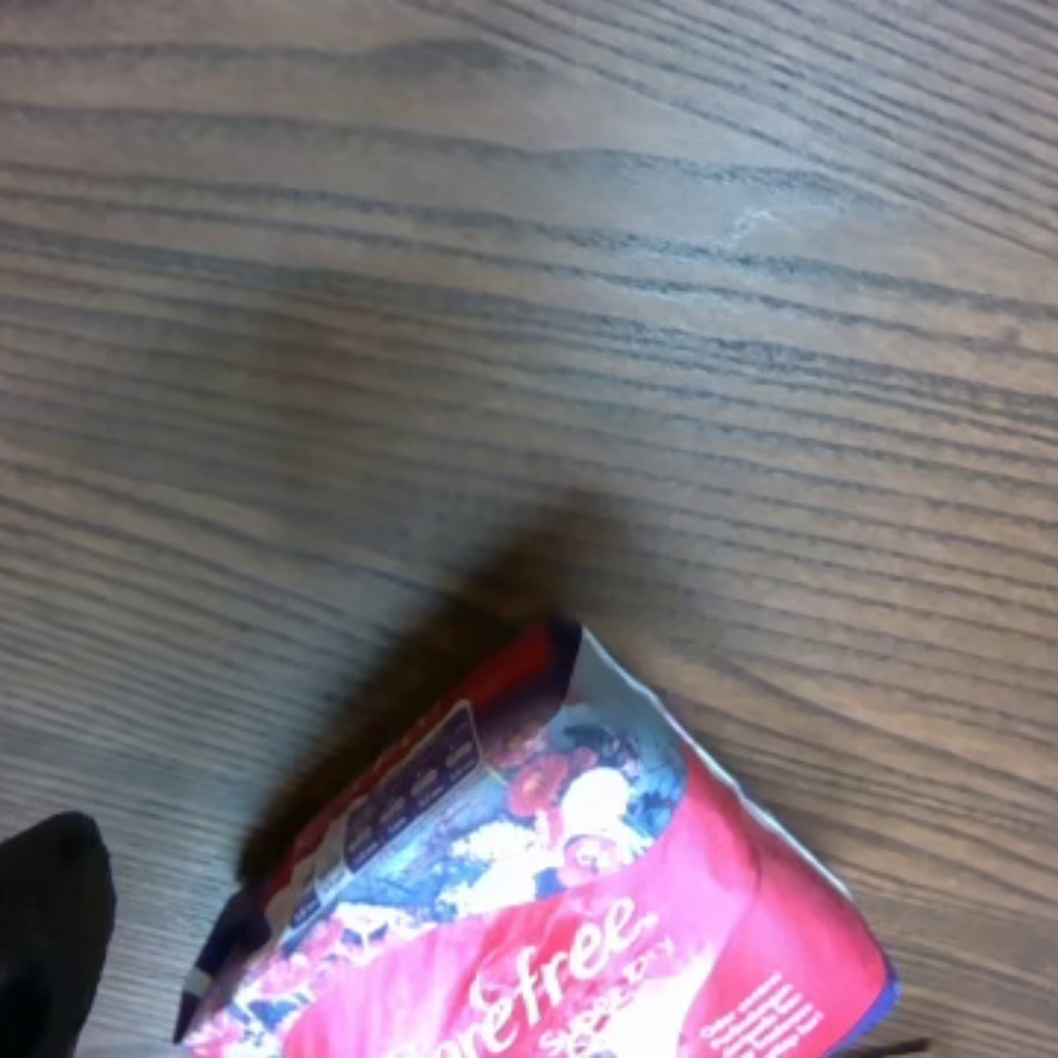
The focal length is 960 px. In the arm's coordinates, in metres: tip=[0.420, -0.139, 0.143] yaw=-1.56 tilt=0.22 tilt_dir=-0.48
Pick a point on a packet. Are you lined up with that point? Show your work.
Packet: pixel (539, 897)
Spot straight below the gripper: (513, 512)
Offset right in the image ~ 0.003 m
Offset up in the image ~ -0.066 m
Image right, in the arm's axes = (cos(yaw), sin(yaw)) = (cos(-1.56), sin(-1.56)) = (0.011, -1.000)
Image up, in the arm's axes = (-sin(yaw), cos(yaw)) = (1.000, 0.011)
Move = offset right * image right + offset up * image up = 0.003 * (0.011, -1.000) + (-0.066) * (1.000, 0.011) = (-0.066, -0.004) m
Goal = tip + move = (0.420, -0.139) + (-0.066, -0.004) = (0.354, -0.143) m
Distance to move = sqrt((-0.066)**2 + (-0.004)**2) = 0.066 m
Lined up (within 0.02 m)? 0.066 >= 0.02, so no
